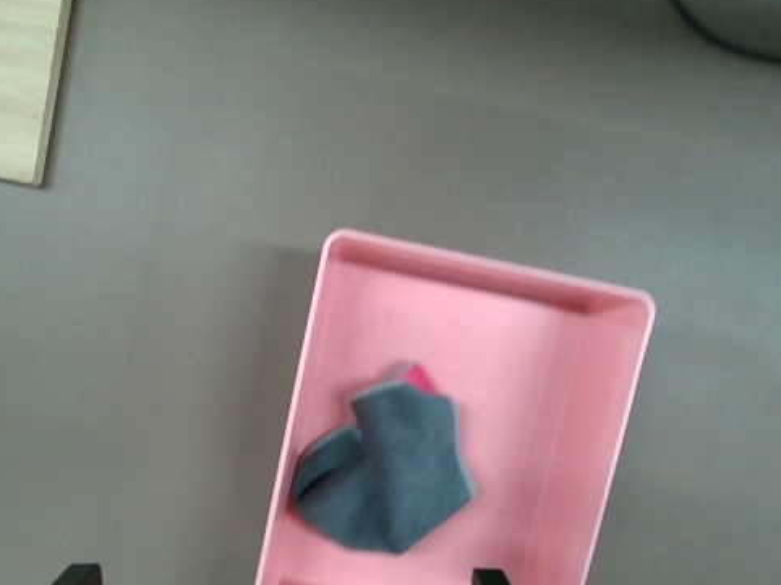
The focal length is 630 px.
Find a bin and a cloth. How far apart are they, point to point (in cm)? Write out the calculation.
Bin: at (574, 431), depth ≈ 53.0 cm
Cloth: at (392, 475), depth ≈ 53.3 cm
Offset in the image plane ≈ 15.8 cm
Depth offset = 53.3 - 53.0 = 0.3 cm
Distance = √(offset in the image plane² + depth offset²) = √(15.8² + 0.3²) = 15.8 cm
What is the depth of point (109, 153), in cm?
54.0
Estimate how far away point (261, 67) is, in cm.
53.2
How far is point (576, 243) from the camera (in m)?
0.543
